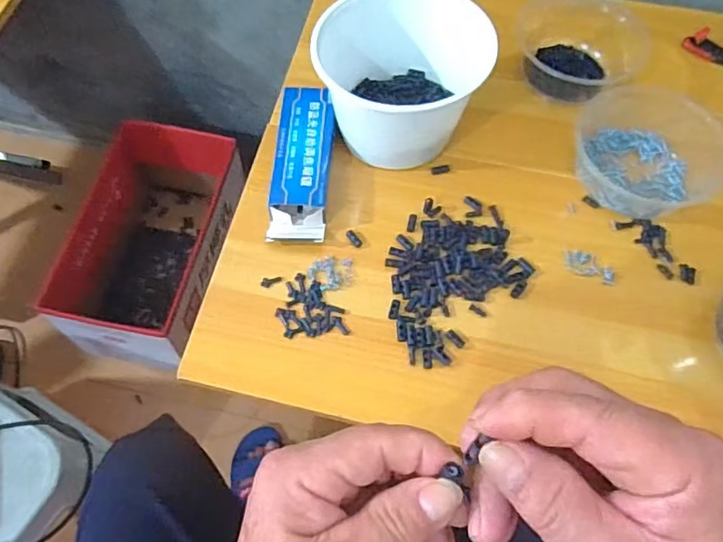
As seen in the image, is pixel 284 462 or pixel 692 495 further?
pixel 284 462

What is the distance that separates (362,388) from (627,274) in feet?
0.886

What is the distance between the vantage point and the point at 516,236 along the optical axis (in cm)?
57.5

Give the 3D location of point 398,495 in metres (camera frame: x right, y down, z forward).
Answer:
(0.014, 0.090, 0.234)

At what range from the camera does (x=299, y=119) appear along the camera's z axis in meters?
0.589

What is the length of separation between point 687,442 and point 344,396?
1.042ft

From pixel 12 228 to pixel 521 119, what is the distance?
963mm

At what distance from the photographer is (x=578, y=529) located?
20.7cm

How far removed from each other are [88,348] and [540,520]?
86.5 cm

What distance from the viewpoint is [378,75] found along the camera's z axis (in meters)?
0.637

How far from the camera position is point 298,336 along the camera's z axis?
1.708ft

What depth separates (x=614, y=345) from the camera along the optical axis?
0.525 meters

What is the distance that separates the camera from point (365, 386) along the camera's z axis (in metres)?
0.500

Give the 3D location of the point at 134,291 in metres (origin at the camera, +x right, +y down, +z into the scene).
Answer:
(-0.445, 0.041, 1.089)

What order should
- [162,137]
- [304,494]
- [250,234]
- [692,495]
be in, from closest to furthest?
1. [692,495]
2. [304,494]
3. [250,234]
4. [162,137]

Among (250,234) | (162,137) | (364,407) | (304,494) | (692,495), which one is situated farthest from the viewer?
(162,137)

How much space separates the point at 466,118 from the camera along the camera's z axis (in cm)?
63.2

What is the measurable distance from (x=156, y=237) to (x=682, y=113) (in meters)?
0.909

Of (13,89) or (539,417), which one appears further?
(13,89)

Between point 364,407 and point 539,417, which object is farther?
point 364,407

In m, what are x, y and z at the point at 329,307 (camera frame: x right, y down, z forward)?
(-0.030, 0.034, 0.534)

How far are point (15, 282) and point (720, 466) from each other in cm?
119.2

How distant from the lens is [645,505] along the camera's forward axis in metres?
0.206
